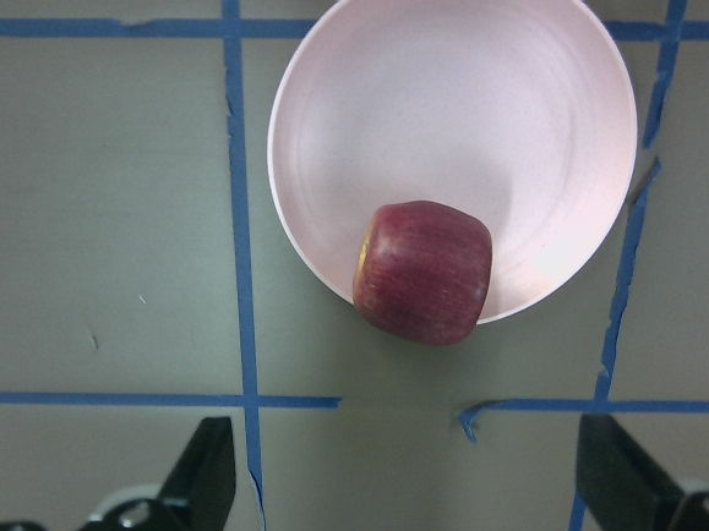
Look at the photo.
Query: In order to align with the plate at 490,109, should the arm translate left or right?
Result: Right.
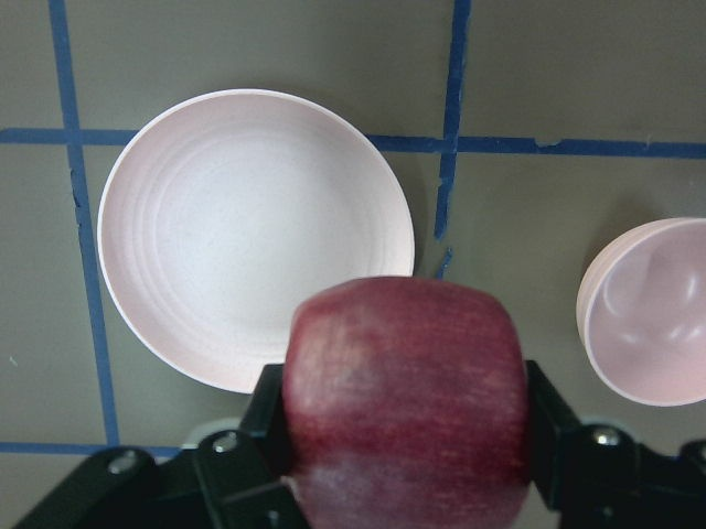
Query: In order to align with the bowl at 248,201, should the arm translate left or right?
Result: Left.
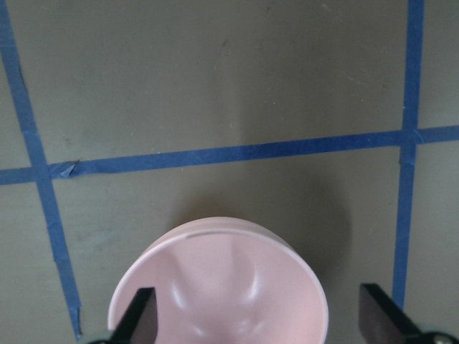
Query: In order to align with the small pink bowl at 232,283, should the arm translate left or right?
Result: Left.
